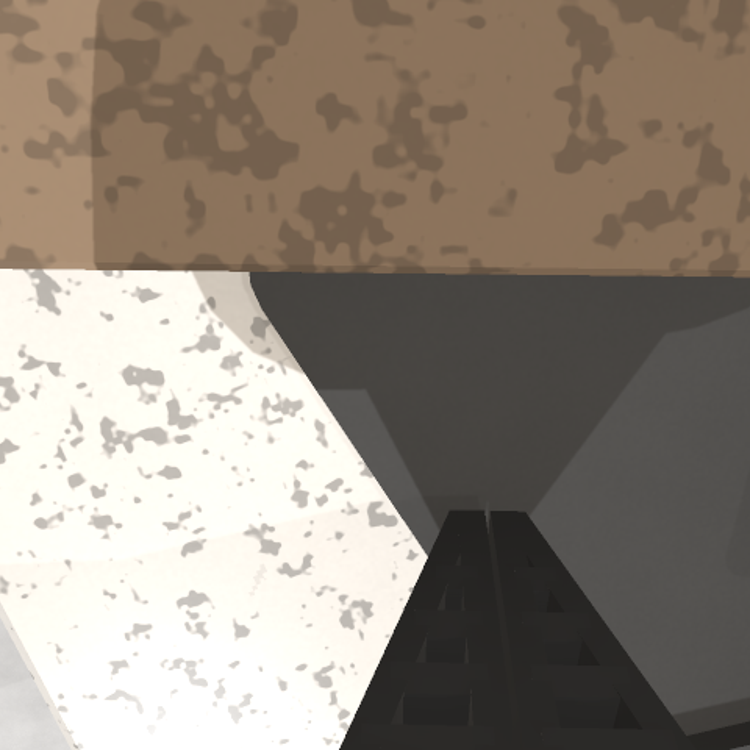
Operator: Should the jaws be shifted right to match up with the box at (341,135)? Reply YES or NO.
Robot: NO
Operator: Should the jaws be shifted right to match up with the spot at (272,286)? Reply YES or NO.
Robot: NO
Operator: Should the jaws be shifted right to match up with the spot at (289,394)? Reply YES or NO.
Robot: NO
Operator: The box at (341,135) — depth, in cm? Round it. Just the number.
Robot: 7
